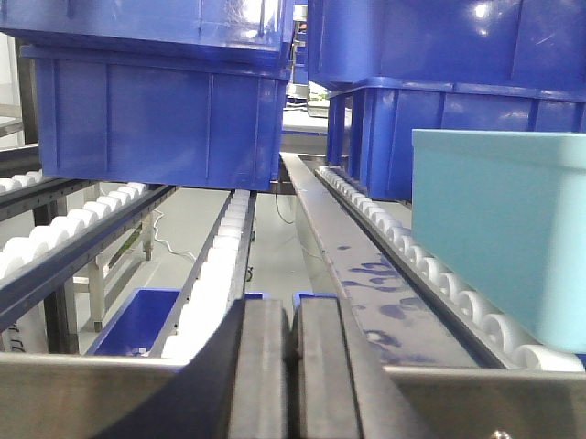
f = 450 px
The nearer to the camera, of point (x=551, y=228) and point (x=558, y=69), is point (x=551, y=228).
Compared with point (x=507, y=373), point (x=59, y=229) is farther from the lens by 223 mm.
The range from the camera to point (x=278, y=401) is 72 mm.
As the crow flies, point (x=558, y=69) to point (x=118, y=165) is 685 mm.
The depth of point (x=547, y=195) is 237 mm.
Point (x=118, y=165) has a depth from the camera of 616 mm.
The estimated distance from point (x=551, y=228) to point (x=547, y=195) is 18 mm.
